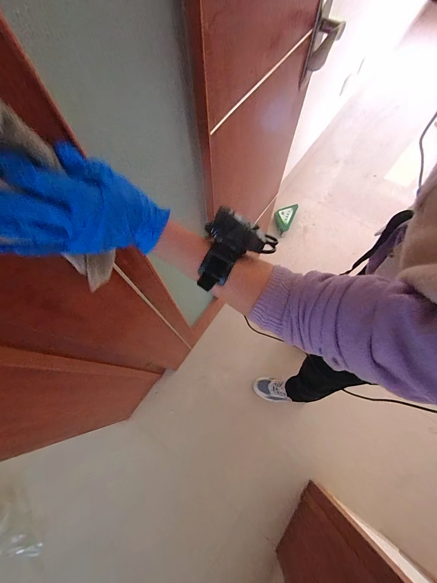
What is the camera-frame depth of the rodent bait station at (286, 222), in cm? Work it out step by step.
Edges: (294, 204), (280, 236)
True size parallel to the image plane ≈ 21.8 cm
Size in pixels = √((294 - 280)² + (236 - 204)²) = 35 px
Focal length ≈ 250 px
Depth = focal length · true size / size in pixels = 250 · 21.8 / 35 = 155.7 cm
